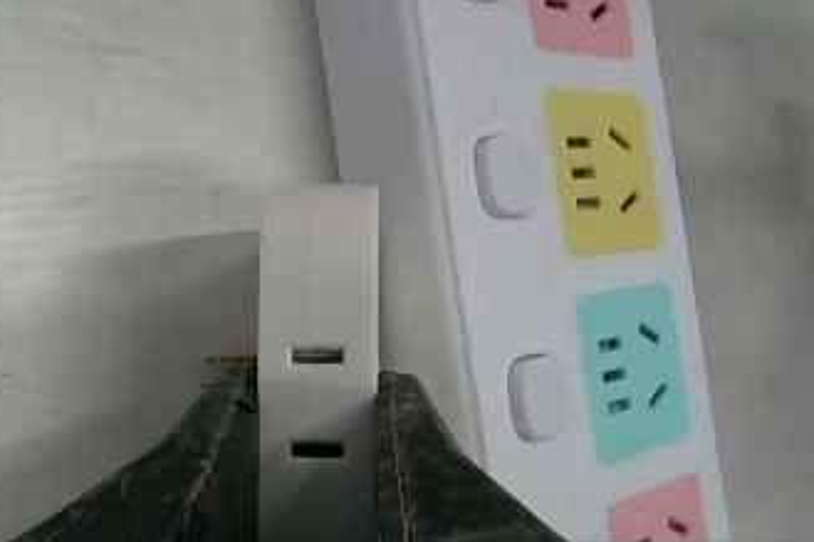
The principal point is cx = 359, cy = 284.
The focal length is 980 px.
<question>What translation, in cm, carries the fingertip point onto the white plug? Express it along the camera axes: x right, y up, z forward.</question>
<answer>(0.0, 1.8, -1.4)</answer>
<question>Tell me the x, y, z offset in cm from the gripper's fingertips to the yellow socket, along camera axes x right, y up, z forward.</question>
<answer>(5.6, 4.0, 5.3)</answer>
